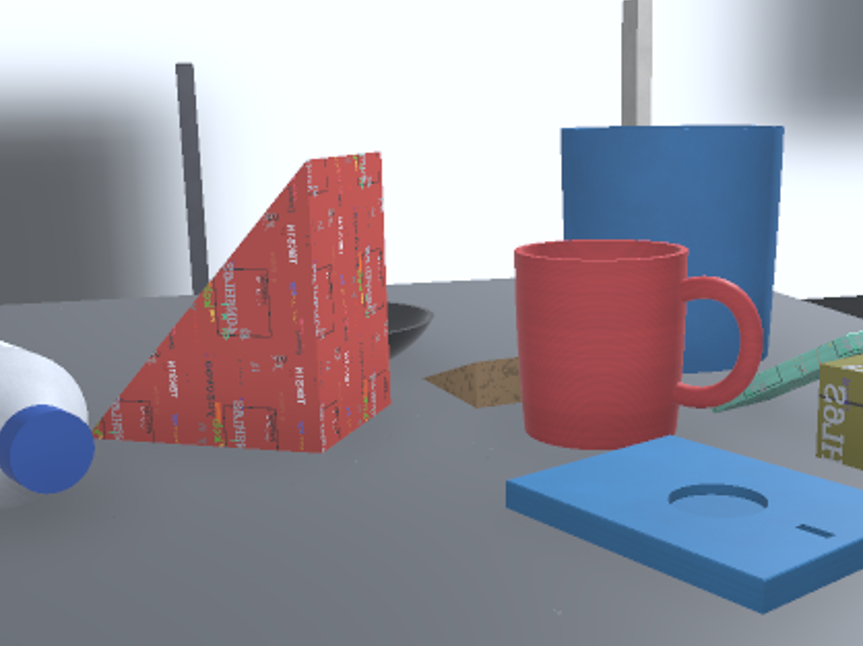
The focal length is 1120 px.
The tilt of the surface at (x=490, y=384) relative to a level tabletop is 90°.
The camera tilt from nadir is 79°.
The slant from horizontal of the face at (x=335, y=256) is 90°.
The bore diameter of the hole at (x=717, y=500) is 35 millimeters.
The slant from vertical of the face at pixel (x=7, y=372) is 56°.
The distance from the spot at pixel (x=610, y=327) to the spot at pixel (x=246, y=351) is 160 millimeters.
